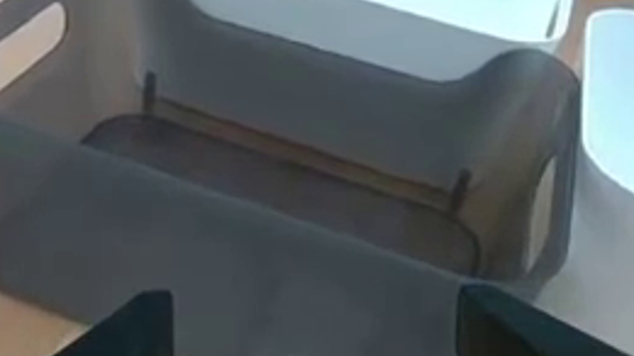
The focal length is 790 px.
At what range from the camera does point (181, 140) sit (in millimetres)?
352

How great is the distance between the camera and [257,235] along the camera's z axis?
208 millimetres

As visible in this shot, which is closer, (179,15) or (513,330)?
(513,330)

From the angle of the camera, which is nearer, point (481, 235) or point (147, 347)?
point (147, 347)

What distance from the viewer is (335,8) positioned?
1.030 ft

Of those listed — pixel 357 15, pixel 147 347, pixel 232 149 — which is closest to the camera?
pixel 147 347

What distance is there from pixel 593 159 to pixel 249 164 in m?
0.153

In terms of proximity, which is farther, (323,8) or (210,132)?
(210,132)

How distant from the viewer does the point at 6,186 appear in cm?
23.0

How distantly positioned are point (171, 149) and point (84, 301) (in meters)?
0.108

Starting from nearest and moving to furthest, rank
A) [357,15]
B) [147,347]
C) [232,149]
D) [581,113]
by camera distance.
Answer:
[147,347], [581,113], [357,15], [232,149]

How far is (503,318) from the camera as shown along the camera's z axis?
0.312ft

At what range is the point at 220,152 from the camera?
35.1cm

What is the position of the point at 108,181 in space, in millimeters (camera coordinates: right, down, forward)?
(-58, 1, 214)

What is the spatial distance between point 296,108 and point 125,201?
13.6 centimetres

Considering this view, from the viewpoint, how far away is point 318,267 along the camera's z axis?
0.682 ft

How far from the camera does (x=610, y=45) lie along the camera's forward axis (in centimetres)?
34.1

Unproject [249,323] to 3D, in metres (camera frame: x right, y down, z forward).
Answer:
(-0.020, 0.043, 0.232)

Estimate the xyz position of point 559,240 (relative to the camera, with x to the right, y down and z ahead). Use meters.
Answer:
(0.066, 0.017, 0.225)

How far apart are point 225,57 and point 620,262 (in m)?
0.175

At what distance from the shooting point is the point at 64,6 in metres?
0.296

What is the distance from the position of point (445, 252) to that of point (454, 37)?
8.5 centimetres
